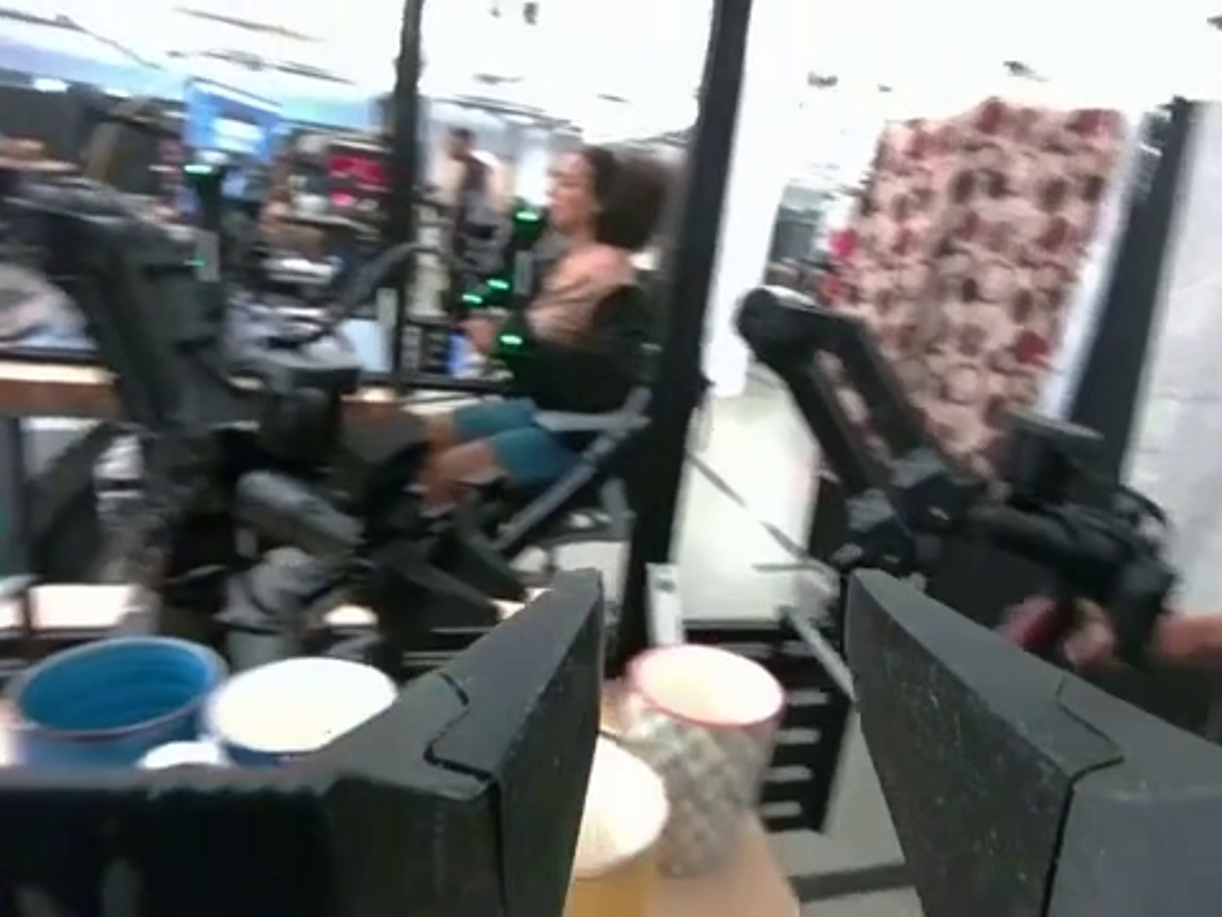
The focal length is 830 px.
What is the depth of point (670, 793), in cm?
44.0
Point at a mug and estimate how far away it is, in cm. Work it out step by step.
Location: (296, 701)
Endpoints: (213, 739), (372, 669)
Span in pixels = sqrt((372 - 213)**2 + (739 - 669)**2) = 174 px
Real span ~ 8.0 cm
Distance from the camera = focal length * real span / span in pixels = 830 * 8.0 / 174 = 38.2 cm
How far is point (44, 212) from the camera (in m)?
0.585
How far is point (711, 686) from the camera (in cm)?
46.2
